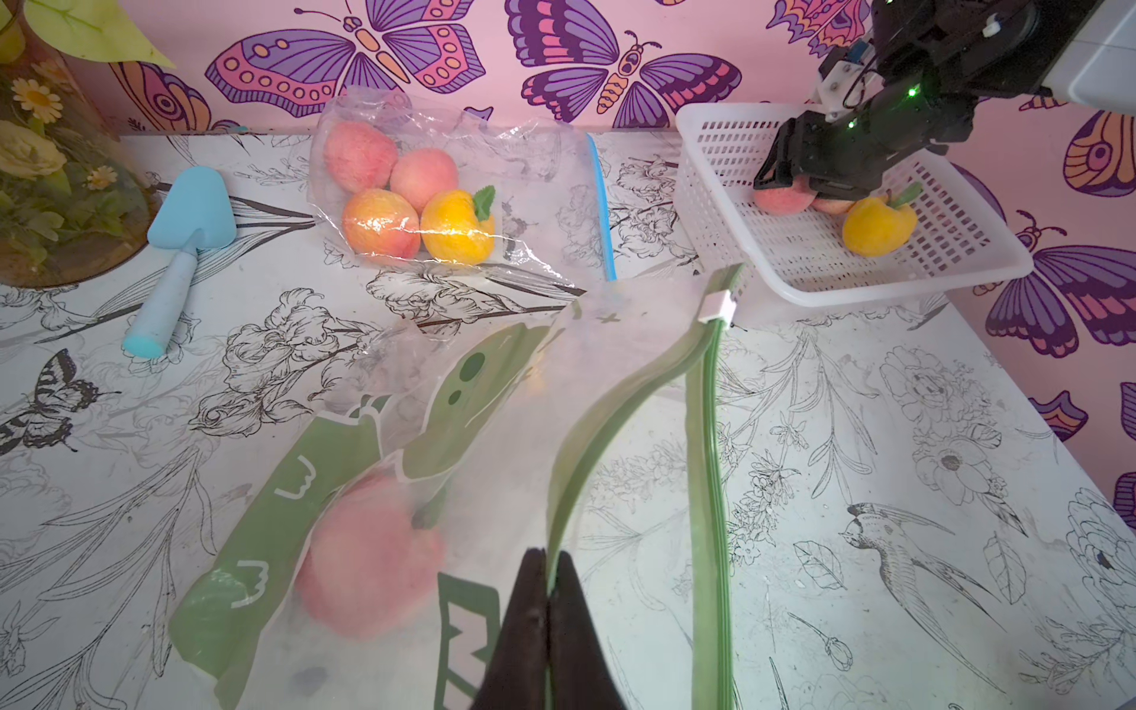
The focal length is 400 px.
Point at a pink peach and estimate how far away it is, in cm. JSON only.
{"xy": [361, 154], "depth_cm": 38.4}
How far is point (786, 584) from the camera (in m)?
0.335
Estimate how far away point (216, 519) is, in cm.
28.9
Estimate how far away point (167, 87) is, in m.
0.435
